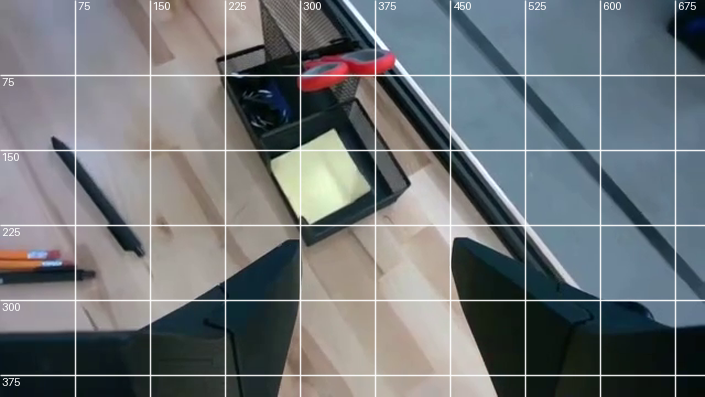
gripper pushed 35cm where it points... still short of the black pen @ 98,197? No
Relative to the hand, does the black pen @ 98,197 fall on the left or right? My answer: left.
